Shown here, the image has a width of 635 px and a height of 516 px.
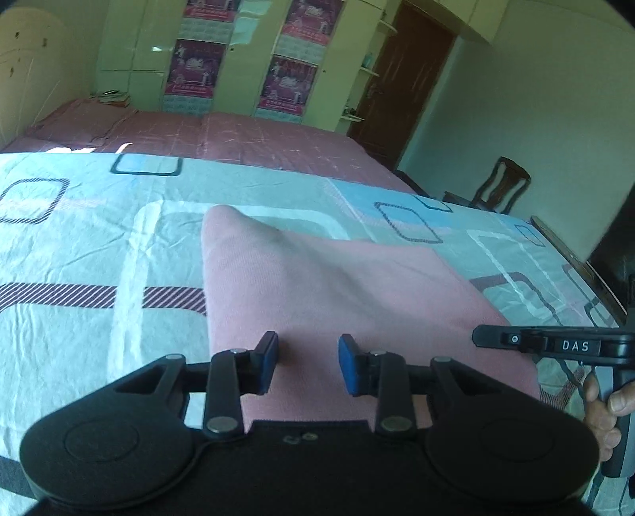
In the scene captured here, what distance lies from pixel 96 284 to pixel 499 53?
3523 millimetres

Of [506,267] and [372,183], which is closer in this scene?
[506,267]

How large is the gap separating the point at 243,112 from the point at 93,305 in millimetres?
2282

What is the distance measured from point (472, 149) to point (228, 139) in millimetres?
2476

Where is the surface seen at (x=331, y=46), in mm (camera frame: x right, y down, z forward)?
(164, -1763, 1850)

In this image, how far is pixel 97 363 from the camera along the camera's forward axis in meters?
0.152

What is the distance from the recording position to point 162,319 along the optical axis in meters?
0.200

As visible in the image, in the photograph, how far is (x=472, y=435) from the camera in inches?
2.01

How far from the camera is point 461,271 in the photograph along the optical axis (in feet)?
1.366

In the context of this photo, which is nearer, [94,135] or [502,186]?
[94,135]

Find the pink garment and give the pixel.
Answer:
(337, 286)

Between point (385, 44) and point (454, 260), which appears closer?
point (454, 260)

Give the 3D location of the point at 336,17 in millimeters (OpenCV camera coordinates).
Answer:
(194, -1948, 1663)

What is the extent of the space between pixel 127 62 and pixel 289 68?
1.264 meters

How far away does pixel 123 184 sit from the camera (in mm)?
305

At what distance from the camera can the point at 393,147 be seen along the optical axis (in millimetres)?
3229

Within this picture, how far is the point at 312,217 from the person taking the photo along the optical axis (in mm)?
382

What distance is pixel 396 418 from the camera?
0.062 meters
